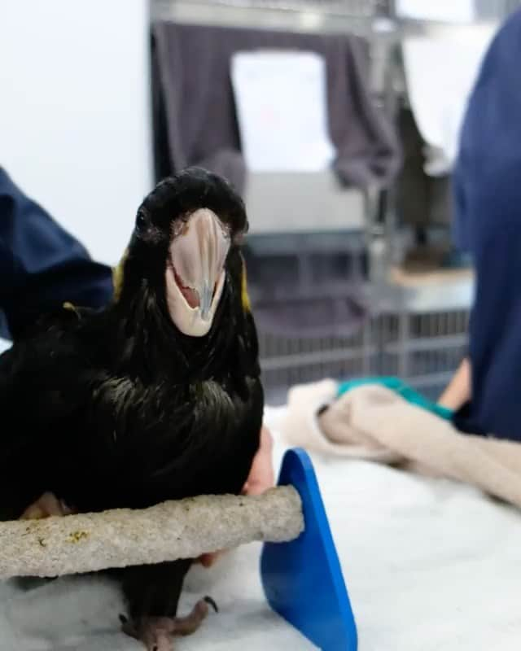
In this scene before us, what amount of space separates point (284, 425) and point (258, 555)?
0.87 feet

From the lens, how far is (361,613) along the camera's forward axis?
0.49 m

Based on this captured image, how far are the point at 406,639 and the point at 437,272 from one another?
3.74 feet

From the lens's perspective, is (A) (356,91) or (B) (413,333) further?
(B) (413,333)

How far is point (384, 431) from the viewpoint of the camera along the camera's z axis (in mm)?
742

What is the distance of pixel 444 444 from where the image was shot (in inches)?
27.3

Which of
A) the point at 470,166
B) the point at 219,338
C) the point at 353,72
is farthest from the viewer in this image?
the point at 353,72

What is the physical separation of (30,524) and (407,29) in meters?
1.24

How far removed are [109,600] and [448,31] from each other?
4.11ft

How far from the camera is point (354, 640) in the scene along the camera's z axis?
1.38 feet

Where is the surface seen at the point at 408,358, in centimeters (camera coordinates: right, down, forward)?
(29, 6, 154)

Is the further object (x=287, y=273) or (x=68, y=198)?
(x=287, y=273)

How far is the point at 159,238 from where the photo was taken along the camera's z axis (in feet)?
1.30

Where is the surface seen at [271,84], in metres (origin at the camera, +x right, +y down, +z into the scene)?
(0.02, -0.39, 1.29)

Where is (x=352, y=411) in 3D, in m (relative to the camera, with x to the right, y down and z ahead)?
(0.09, 0.09, 0.80)

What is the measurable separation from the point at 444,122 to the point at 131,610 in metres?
1.13

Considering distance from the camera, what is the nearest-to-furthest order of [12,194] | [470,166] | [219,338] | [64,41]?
1. [219,338]
2. [12,194]
3. [470,166]
4. [64,41]

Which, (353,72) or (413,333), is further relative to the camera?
(413,333)

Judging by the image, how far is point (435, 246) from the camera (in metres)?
1.58

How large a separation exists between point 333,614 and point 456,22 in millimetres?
1287

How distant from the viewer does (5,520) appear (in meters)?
0.46

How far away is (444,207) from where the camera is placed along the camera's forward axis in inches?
60.0

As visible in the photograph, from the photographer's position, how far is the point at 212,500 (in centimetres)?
43
